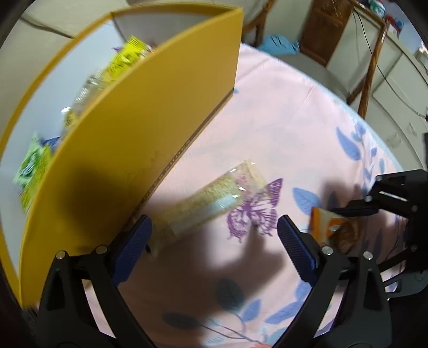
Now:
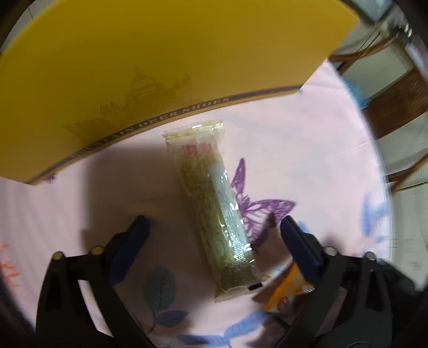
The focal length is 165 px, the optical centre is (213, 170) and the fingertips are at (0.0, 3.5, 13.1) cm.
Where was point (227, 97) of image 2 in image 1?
[188, 139]
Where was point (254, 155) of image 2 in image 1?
[231, 166]
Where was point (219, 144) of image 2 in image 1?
[204, 176]
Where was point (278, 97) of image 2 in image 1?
[222, 109]
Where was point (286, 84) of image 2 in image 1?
[223, 96]
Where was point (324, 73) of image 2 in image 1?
[246, 58]
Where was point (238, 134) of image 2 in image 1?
[212, 159]
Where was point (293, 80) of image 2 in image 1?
[225, 89]
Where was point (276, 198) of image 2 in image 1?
[266, 184]
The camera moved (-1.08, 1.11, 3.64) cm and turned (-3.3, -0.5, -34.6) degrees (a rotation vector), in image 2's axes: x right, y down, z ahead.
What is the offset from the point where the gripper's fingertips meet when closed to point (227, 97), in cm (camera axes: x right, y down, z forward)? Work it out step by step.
Match in image 1: (188, 139)
Lens distortion: too large to triangulate
Estimated depth ≈ 12.3 cm
Right of the camera ≈ 1.1 cm
Down from the camera ≈ -5.9 cm
From the fingertips = (right, down, depth) - fingertips = (1.1, -5.9, 12.3) - (0.0, 3.5, 13.1) = (1.1, -9.4, -0.8) cm
If I closed now, would that point be between the fingertips? no
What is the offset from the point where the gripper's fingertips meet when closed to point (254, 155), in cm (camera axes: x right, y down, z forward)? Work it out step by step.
Match in image 1: (231, 166)
Lens distortion: small
Corrected for the turn = (231, 166) rotated by (3.3, 0.5, 34.6) degrees = (234, 168)
Shift in x = 234 - 254 = -20 px
Pixels from centre = 234 - 213 = 21 px
Depth = (focal length · move right - pixels from centre · move ahead) / shift = (165 · (-1.08) - 21 · 3.64) / (-20) = (-178.2 - 76.44) / (-20) = -254.64 / (-20) = 12.7 cm
Right of the camera = (x - centre x) · depth / focal length = (254 - 213) · 12.7 / 165 = 3.2 cm
Down from the camera = (y - centre y) · depth / focal length = (155 - 170) · 12.7 / 165 = -1.2 cm
From the fingertips = (right, down, depth) - fingertips = (3.2, -1.2, 12.7) - (0.0, 3.5, 13.1) = (3.2, -4.7, -0.4) cm
If I closed now, would that point be between the fingertips? no
